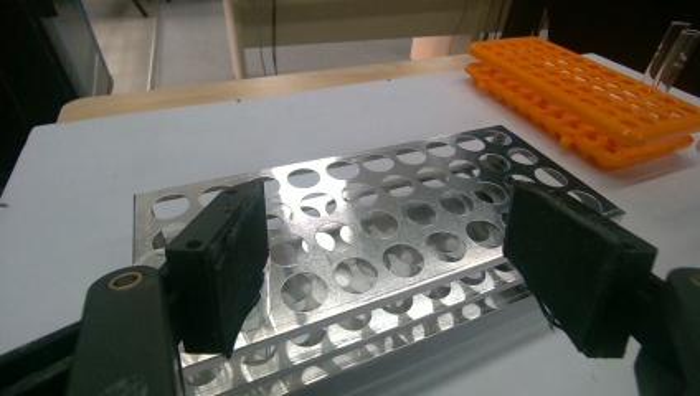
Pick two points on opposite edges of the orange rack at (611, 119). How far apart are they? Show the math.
Physical size ≈ 23.9 cm
Edge pixels: (480, 63), (677, 149)
Size in pixels = √((677 - 480)² + (149 - 63)²) = 215 px
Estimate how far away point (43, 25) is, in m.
1.085
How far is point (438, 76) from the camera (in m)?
0.498
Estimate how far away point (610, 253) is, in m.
0.067
